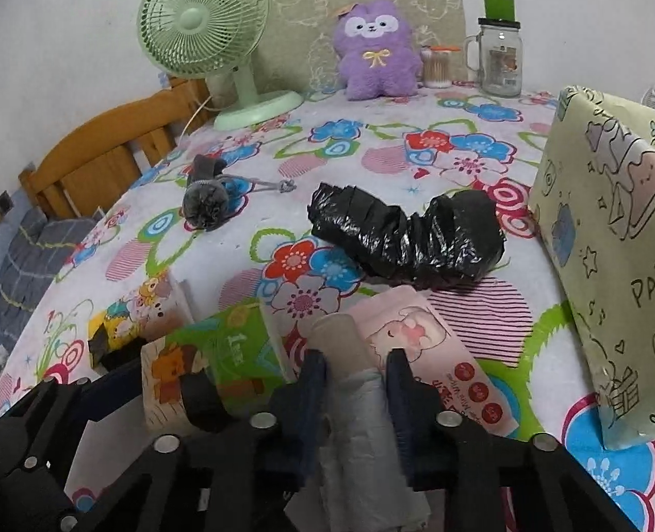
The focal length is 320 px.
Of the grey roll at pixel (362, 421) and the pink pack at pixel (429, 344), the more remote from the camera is the pink pack.
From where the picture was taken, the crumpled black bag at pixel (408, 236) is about 6.2 inches away.
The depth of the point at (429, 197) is 9.0 inches.
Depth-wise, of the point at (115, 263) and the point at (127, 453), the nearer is the point at (127, 453).
